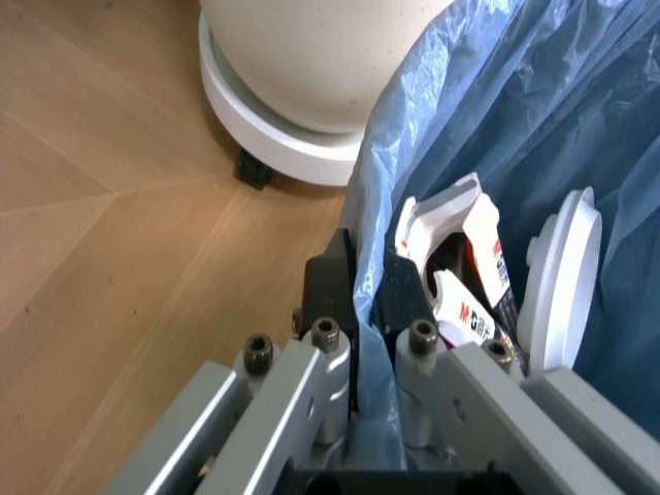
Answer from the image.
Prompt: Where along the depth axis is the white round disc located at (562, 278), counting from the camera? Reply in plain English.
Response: The white round disc located at (562, 278) sits 17.1 cm from the camera.

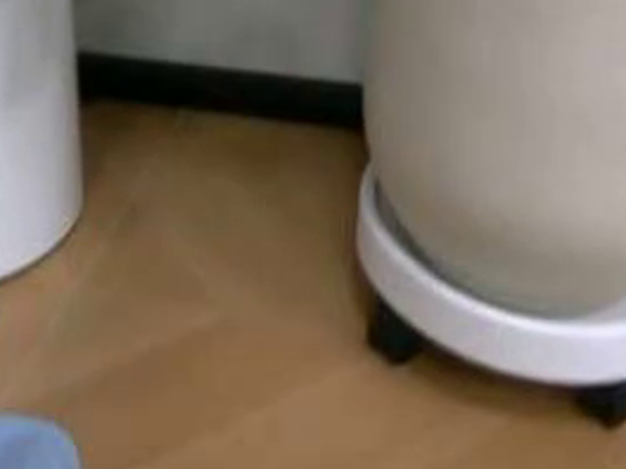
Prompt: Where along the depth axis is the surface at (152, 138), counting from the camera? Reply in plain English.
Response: The surface at (152, 138) sits 122.6 cm from the camera.

